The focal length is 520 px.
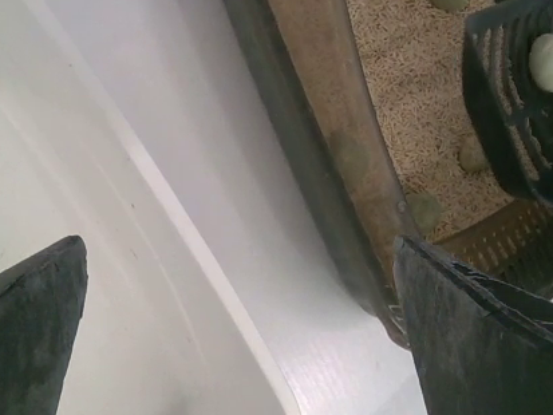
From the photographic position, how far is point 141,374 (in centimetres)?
29.1

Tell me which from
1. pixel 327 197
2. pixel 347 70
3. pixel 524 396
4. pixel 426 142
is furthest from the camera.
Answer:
pixel 426 142

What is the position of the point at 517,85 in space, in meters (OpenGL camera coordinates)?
(0.136, 0.069, -0.298)

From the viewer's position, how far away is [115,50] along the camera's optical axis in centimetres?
30.6

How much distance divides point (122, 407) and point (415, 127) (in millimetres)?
283

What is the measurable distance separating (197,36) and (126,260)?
152 millimetres

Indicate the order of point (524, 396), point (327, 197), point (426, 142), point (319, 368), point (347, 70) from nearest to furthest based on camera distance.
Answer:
point (524, 396), point (347, 70), point (327, 197), point (319, 368), point (426, 142)

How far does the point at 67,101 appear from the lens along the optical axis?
0.232 metres

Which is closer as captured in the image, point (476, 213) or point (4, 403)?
point (4, 403)

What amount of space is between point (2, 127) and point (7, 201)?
0.130 feet

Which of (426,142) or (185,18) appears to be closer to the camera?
(185,18)

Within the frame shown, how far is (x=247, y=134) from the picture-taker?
1.128 ft

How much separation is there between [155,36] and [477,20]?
18.7cm

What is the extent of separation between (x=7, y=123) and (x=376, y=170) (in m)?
0.201

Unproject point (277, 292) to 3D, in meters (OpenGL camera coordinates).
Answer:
(0.000, -0.055, -0.343)

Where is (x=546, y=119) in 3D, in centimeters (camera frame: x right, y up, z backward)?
(15.7, 5.1, -30.9)

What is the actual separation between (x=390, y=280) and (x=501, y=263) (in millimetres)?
89

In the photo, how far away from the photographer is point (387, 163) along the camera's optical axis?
0.285m

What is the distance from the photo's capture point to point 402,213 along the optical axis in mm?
290

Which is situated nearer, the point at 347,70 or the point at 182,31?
the point at 347,70

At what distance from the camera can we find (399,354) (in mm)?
385

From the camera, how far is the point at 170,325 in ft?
0.960

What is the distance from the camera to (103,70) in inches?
11.86
